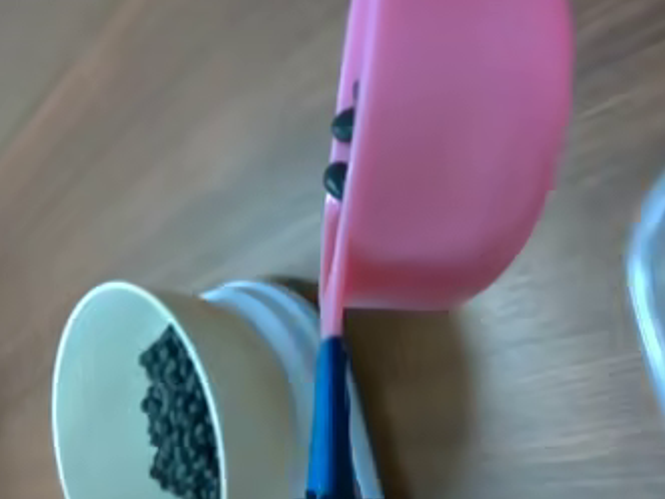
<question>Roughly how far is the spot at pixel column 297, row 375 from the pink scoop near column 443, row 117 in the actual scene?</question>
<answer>248 mm</answer>
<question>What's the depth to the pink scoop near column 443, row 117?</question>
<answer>96 mm</answer>
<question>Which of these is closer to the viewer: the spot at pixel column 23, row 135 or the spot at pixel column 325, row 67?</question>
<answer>the spot at pixel column 325, row 67</answer>
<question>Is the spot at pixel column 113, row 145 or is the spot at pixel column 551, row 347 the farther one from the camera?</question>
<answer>the spot at pixel column 113, row 145</answer>
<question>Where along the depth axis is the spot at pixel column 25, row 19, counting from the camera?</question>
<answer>507 mm</answer>
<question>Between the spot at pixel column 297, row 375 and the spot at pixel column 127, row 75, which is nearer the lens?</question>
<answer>the spot at pixel column 297, row 375</answer>
